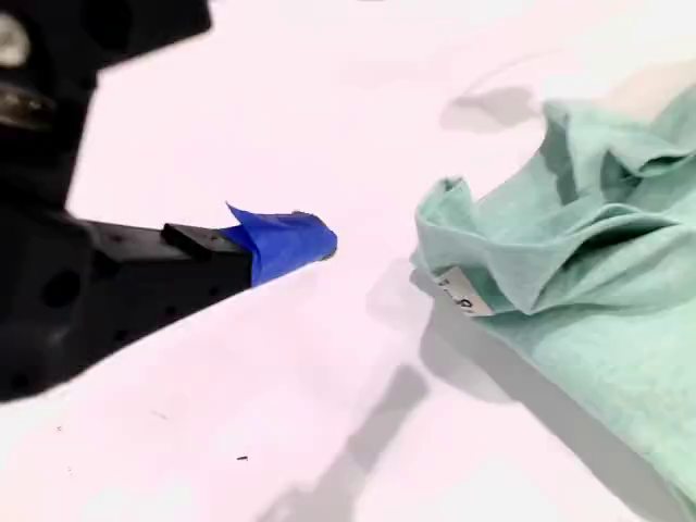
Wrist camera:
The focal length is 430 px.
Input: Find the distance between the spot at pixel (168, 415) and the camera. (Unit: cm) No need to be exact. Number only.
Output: 20
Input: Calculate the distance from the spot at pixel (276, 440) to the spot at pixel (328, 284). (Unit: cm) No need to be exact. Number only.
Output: 7
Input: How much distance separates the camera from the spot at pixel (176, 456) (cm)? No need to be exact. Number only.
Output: 18
